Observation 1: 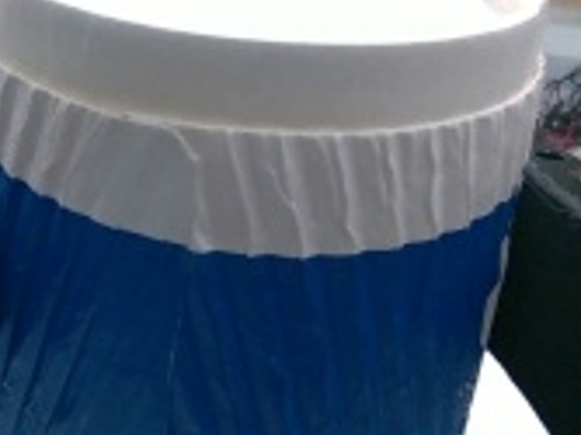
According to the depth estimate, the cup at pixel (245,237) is 66 millimetres from the camera.
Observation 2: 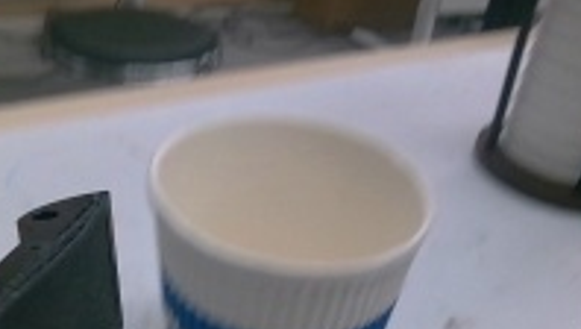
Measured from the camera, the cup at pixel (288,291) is 148 millimetres away.
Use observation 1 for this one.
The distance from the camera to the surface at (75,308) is 71 millimetres.
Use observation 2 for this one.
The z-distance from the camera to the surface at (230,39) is 2536 millimetres.
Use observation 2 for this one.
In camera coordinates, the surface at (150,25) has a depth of 1246 millimetres.
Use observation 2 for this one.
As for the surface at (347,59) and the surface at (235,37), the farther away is the surface at (235,37).
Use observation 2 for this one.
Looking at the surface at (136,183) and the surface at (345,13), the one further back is the surface at (345,13).
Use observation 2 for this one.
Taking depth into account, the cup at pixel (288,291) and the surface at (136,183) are 204 millimetres apart.
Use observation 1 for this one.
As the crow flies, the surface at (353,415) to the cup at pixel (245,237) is 23 millimetres.
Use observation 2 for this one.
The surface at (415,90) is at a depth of 509 millimetres.
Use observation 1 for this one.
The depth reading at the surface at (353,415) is 78 millimetres.
